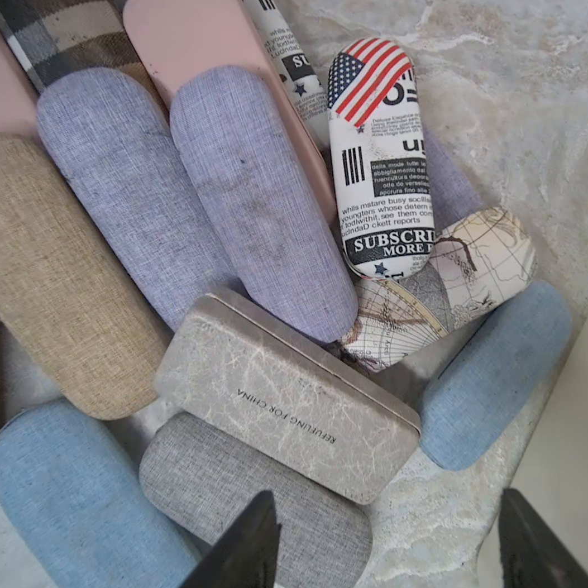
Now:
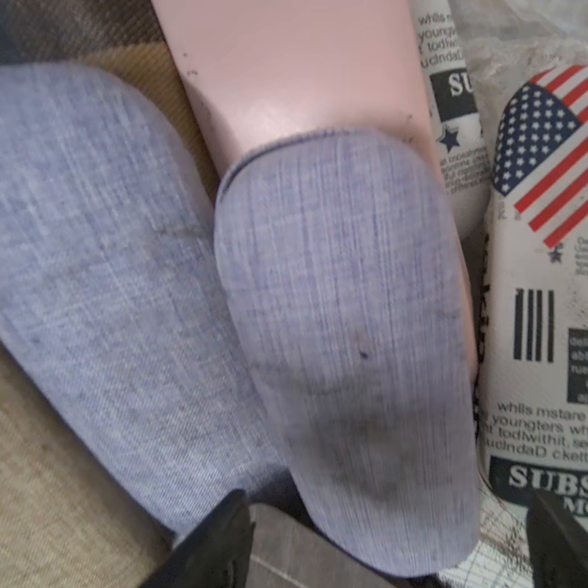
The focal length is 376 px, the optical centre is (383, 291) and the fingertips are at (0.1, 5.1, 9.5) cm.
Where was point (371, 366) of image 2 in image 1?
[247, 167]
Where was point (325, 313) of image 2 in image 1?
[220, 143]
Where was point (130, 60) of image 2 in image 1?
[126, 70]
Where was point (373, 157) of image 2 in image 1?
[225, 69]
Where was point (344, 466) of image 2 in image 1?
[252, 237]
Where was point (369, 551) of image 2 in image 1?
[287, 311]
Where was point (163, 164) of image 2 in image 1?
[144, 102]
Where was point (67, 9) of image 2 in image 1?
[96, 53]
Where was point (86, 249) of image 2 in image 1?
[115, 143]
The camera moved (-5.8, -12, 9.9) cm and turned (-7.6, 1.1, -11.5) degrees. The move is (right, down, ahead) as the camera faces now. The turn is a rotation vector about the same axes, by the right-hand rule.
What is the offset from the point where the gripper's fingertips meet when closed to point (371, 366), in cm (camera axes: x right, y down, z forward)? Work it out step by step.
In image 1: (247, 167)
Lens distortion: small, but non-square pixels can throw off triangulation
Depth by eye: about 9.5 cm
Right of the camera = (x - centre x) * depth / focal length = (371 - 383) * 9.5 / 376 = -0.3 cm
Down from the camera = (y - centre y) * depth / focal length = (366 - 291) * 9.5 / 376 = 1.9 cm
Offset = (right, down, depth) - fingertips = (-0.3, 1.9, 9.5) - (0.1, 5.1, 9.5) = (-0.4, -3.2, 0.0) cm
Between the fingers? no
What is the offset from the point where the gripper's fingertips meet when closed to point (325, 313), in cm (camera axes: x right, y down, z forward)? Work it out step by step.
In image 1: (220, 143)
Lens distortion: small, but non-square pixels can throw off triangulation
Depth by eye: about 9.0 cm
Right of the camera = (x - centre x) * depth / focal length = (325 - 383) * 9.0 / 376 = -1.4 cm
Down from the camera = (y - centre y) * depth / focal length = (313 - 291) * 9.0 / 376 = 0.5 cm
Offset = (right, down, depth) - fingertips = (-1.4, 0.5, 9.0) - (0.1, 5.1, 9.5) = (-1.5, -4.6, -0.5) cm
Between the fingers? no
